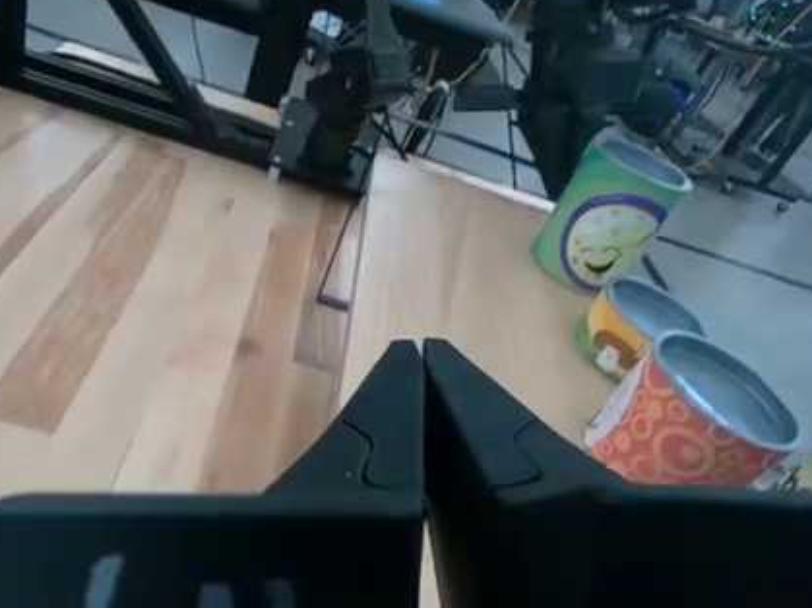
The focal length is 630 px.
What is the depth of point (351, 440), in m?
0.069
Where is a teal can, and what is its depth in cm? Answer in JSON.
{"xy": [624, 190], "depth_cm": 37.3}
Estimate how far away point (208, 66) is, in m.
1.130
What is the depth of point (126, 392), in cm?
41.0
